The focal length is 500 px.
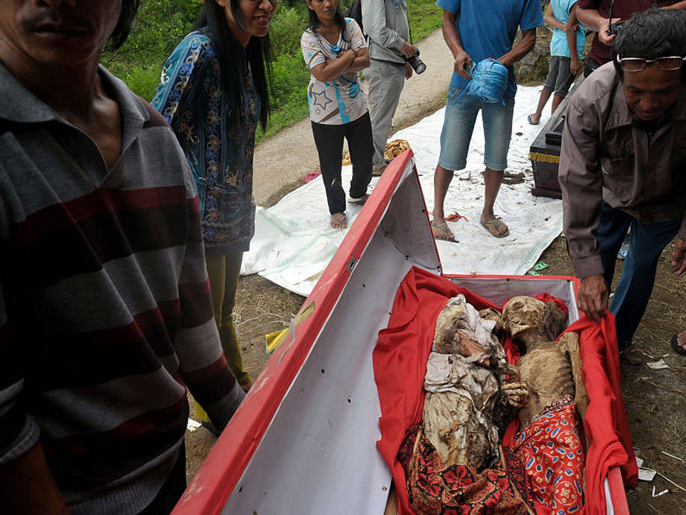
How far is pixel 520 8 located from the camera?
153 inches

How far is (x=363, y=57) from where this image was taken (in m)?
4.25

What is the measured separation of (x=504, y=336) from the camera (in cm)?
284

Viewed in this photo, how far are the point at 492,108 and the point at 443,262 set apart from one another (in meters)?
1.35

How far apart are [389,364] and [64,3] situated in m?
2.05

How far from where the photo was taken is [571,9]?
559 cm

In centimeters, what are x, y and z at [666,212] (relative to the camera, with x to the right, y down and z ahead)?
(168, -24, 257)

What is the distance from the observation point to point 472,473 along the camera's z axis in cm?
200

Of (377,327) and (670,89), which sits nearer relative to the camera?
(670,89)

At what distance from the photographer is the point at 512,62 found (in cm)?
399

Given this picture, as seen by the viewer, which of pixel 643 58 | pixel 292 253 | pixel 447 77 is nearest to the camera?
pixel 643 58

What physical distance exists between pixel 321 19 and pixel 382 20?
1.05m

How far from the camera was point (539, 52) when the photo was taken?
327 inches

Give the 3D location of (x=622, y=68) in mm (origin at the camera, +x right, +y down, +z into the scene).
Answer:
(1196, -808, 2110)

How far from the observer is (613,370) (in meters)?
2.34

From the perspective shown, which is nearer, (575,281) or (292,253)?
(575,281)

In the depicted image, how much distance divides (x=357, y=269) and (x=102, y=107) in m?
1.79

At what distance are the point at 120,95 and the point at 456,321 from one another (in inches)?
77.9

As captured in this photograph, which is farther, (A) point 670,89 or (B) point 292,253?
(B) point 292,253

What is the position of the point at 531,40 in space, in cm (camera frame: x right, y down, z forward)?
(153, -177, 402)

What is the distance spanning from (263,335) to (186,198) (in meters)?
2.79

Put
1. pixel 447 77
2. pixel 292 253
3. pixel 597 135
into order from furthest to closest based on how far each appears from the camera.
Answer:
1. pixel 447 77
2. pixel 292 253
3. pixel 597 135

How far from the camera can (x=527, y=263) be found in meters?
4.20
